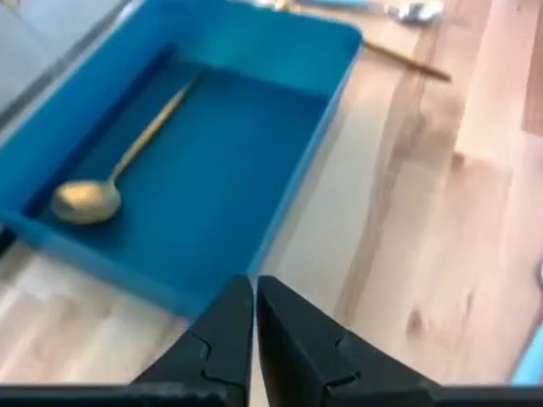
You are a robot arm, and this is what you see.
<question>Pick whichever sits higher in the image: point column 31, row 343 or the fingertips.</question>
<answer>In the image, the fingertips appear higher than point column 31, row 343.</answer>
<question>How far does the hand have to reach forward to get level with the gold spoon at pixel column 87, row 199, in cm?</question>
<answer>The gold spoon at pixel column 87, row 199 is 20 cm ahead.</answer>
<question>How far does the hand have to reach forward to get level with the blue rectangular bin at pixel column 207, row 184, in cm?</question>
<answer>The blue rectangular bin at pixel column 207, row 184 is 24 cm ahead.</answer>
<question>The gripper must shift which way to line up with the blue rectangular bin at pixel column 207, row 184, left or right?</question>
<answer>Should be left.</answer>
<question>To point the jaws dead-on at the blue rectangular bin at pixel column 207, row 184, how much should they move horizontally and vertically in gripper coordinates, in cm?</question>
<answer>The sideways and vertical offset from the gripper's axis to the blue rectangular bin at pixel column 207, row 184 is 2 cm left and 4 cm down.</answer>
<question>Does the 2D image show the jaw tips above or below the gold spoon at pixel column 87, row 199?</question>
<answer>In the 2D image, the jaw tips are below the gold spoon at pixel column 87, row 199.</answer>
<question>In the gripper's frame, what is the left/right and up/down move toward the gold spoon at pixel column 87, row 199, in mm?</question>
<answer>The sideways and vertical offset from the gripper's axis to the gold spoon at pixel column 87, row 199 is 99 mm left and 39 mm down.</answer>
